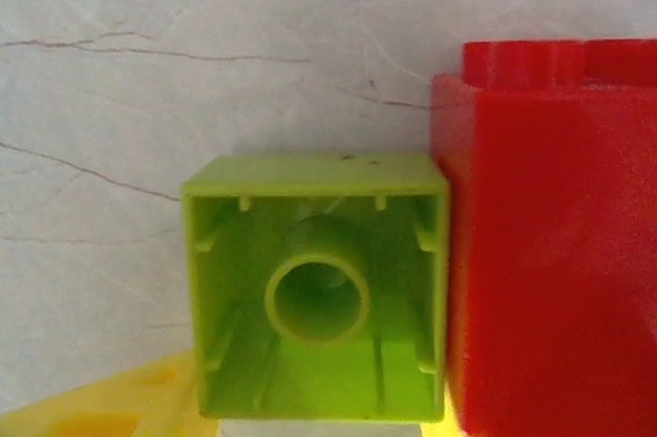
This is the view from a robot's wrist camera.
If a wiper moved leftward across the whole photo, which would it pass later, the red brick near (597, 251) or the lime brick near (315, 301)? the lime brick
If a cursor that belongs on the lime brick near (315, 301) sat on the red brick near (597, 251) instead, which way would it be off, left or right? right
